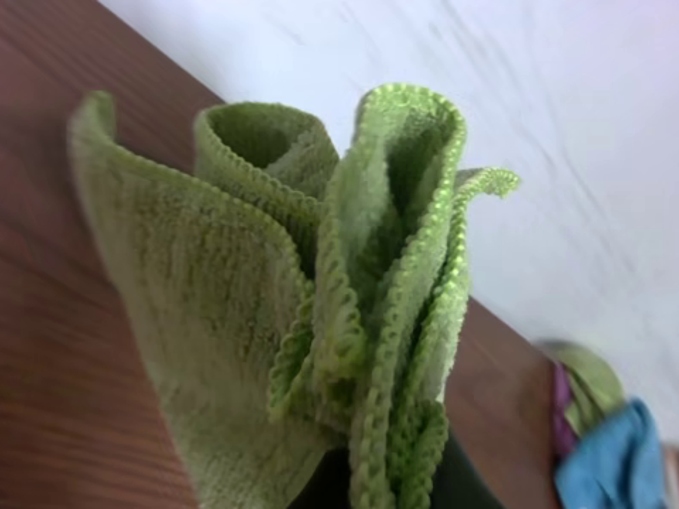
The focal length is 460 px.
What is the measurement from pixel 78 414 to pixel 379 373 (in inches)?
7.82

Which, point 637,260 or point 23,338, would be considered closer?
point 23,338

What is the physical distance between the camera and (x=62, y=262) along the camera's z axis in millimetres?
229

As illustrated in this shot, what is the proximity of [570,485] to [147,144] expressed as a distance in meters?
0.597

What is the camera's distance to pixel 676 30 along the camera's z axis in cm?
27.2

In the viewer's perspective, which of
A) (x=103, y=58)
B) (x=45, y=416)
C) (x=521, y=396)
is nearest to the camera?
(x=45, y=416)

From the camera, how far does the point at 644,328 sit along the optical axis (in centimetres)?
59.8

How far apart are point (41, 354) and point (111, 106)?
13.4cm

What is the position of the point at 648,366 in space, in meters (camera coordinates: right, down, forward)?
(0.513, 0.187, 0.710)

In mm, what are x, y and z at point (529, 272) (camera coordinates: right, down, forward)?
(220, 20, 512)

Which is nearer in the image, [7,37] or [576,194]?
[7,37]

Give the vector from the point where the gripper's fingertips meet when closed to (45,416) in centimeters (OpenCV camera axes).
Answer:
(-13.5, 3.6, 11.5)

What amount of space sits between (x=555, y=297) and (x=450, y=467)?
553 mm

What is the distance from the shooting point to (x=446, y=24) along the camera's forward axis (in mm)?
289

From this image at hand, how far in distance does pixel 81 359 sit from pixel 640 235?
477 millimetres

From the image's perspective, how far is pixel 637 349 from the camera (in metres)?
0.657

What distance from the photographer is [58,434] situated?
0.212 m

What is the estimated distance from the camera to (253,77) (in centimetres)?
33.2

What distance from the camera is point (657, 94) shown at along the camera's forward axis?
12.10 inches

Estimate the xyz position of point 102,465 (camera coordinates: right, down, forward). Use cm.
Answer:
(-10.8, 9.7, 22.0)

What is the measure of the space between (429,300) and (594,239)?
439 millimetres

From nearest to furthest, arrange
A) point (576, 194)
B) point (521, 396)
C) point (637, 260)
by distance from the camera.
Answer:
1. point (576, 194)
2. point (637, 260)
3. point (521, 396)

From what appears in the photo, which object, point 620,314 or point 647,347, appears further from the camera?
point 647,347

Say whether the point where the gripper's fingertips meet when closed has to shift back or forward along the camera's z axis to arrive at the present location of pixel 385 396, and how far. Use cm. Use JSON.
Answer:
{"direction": "back", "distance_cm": 2.3}

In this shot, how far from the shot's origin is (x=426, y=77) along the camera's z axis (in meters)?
0.320

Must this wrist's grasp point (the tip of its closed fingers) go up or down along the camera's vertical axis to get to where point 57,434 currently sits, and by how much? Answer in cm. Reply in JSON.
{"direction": "down", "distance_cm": 4.5}

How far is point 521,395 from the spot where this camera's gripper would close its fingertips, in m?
0.529
